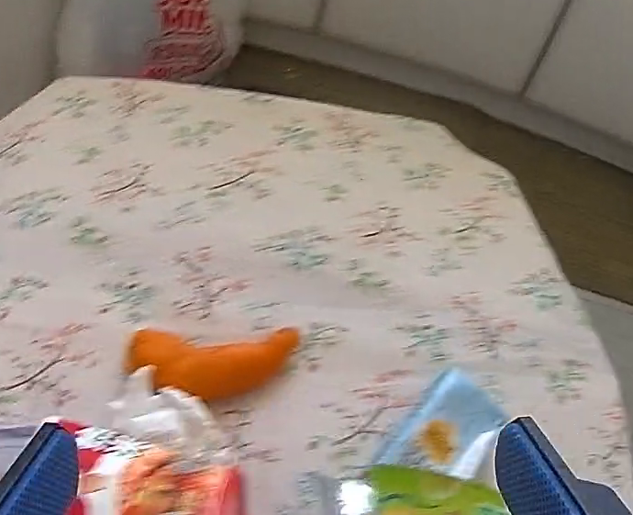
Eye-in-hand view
Of the light blue packet seen at <441, 433> and the spot at <166, 474>, nearest the camera position is the spot at <166, 474>.
The floral table seen at <207, 185> sits 0.438 m from the camera.
Measured from the camera, the spot at <428, 451> is 0.307 m away.
The spot at <478, 20> is at a depth of 0.922 m.
Measured point to point, the light blue packet seen at <441, 433> and the floral table seen at <207, 185> are 0.257 m apart.
The camera is separated from the spot at <212, 29> by 0.845 m.
